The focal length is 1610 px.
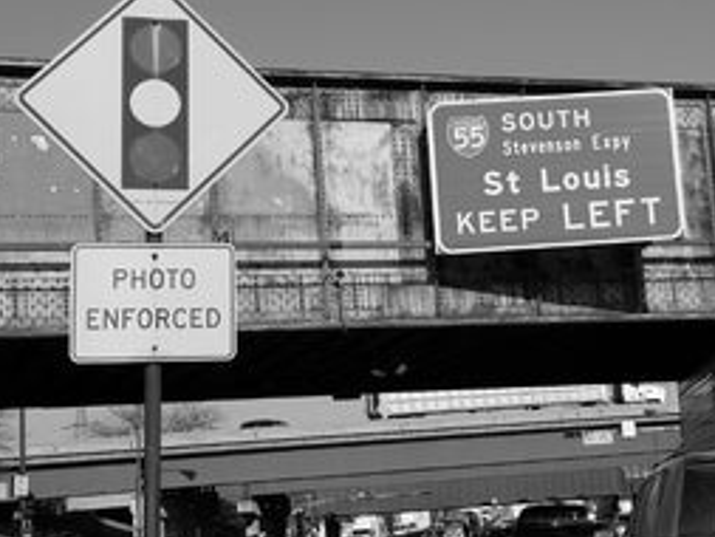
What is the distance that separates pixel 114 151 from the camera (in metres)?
6.63

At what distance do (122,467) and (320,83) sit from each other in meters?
50.8

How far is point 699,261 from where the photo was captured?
2420cm

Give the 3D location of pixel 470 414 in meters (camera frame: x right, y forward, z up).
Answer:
(4.83, 68.75, -6.20)

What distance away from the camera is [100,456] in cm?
7170

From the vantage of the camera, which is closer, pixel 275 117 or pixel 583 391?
pixel 275 117

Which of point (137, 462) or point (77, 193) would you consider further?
point (137, 462)

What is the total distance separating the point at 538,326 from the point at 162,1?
1771 centimetres

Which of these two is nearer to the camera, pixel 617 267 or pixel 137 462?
pixel 617 267

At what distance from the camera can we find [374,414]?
6854 cm

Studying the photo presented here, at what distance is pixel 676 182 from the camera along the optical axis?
2285 centimetres

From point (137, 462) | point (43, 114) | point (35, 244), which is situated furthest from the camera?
point (137, 462)

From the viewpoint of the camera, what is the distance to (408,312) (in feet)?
76.7

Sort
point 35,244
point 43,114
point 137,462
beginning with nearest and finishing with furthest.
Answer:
1. point 43,114
2. point 35,244
3. point 137,462

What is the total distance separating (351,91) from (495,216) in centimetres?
303

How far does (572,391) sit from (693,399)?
4243 cm

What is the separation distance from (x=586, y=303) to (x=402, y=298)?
9.07 feet

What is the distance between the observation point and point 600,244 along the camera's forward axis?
22.8 m

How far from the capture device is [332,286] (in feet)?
76.1

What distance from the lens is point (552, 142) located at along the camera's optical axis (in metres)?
22.9

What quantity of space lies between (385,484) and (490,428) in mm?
9868

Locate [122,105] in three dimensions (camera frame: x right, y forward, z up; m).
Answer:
(-0.95, 6.65, 0.66)

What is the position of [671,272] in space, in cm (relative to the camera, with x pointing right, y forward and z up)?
(474, 2411, -7)
